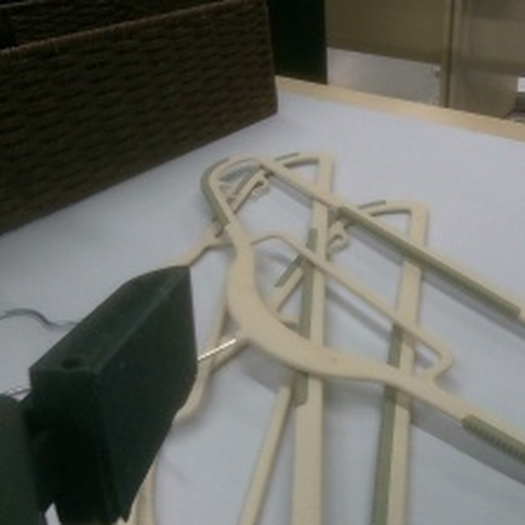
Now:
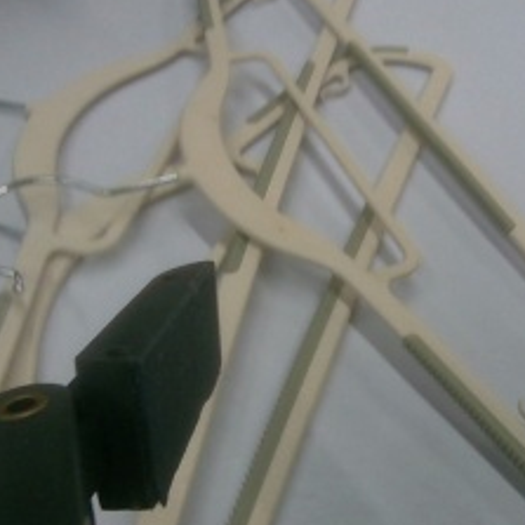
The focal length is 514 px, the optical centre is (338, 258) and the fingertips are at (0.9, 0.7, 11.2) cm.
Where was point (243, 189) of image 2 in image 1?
[292, 335]
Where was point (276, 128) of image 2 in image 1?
[301, 284]
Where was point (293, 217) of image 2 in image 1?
[338, 349]
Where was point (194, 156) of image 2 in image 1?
[245, 320]
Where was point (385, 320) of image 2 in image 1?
[441, 409]
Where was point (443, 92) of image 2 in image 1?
[425, 225]
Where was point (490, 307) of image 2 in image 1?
out of view
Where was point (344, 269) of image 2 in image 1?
[393, 378]
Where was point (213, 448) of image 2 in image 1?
out of view
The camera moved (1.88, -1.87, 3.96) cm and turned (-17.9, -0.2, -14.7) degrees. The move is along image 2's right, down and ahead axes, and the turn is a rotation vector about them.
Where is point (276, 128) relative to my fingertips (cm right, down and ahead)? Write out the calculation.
Match in image 1: (301, 284)
Lens distortion: small
With the camera's turn undone = (301, 284) rotated by (17.9, 0.2, 14.7) degrees = (317, 111)
Shift in x = 317 − 276 = 41 px
Pixels from centre = 317 − 338 = -21 px
Depth = (focal length × move right − pixels from centre × move ahead) ÷ shift = (514 × 1.88 − (-21) × 3.96) ÷ 41 = (966.32 − (-83.16)) ÷ 41 = 1049.48 ÷ 41 = 25.6 cm
Right of the camera = (x − centre x) × depth ÷ focal length = (276 − 338) × 25.6 ÷ 514 = -3.1 cm
Down from the camera = (y − centre y) × depth ÷ focal length = (128 − 258) × 25.6 ÷ 514 = -6.5 cm
From the fingertips = (right, down, depth) − fingertips = (-3.1, -6.5, 25.6) − (0.9, 0.7, 11.2) = (-4.0, -7.2, 14.4) cm
Between the fingers? no
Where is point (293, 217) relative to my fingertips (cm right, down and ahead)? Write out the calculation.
Match in image 1: (338, 349)
Lens distortion: small
With the camera's turn undone = (338, 349) rotated by (17.9, 0.2, 14.7) degrees = (337, 186)
Shift in x = 337 − 293 = 44 px
Pixels from centre = 337 − 338 = -1 px
Depth = (focal length × move right − pixels from centre × move ahead) ÷ shift = (514 × 1.88 − (-1) × 3.96) ÷ 44 = (966.32 − (-3.96)) ÷ 44 = 970.28 ÷ 44 = 22.1 cm
Right of the camera = (x − centre x) × depth ÷ focal length = (293 − 338) × 22.1 ÷ 514 = -1.9 cm
Down from the camera = (y − centre y) × depth ÷ focal length = (217 − 258) × 22.1 ÷ 514 = -1.8 cm
From the fingertips = (right, down, depth) − fingertips = (-1.9, -1.8, 22.1) − (0.9, 0.7, 11.2) = (-2.8, -2.5, 10.9) cm
Between the fingers? no
